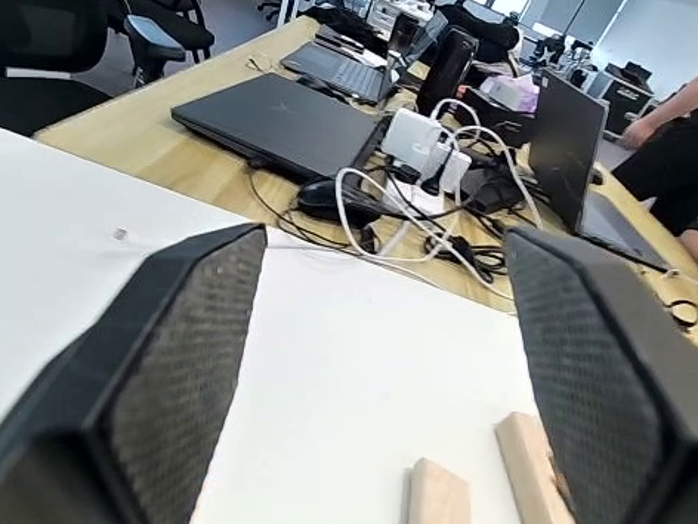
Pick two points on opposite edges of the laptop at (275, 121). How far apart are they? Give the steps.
Real size: about 24.3 cm
Endpoints: (215, 93), (364, 163)
Size in the image = sqrt((364 - 215)^2 + (163 - 93)^2) = 165 px
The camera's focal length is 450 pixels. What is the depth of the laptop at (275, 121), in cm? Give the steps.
Distance = focal length * real size / size in the image = 450 * 24.3 / 165 = 66.3 cm
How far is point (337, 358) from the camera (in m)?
0.364
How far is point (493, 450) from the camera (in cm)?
35.1
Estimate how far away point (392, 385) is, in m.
0.364
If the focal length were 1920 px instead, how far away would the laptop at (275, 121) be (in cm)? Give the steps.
Distance = focal length * real size / size in the image = 1920 * 24.3 / 165 = 282.8 cm
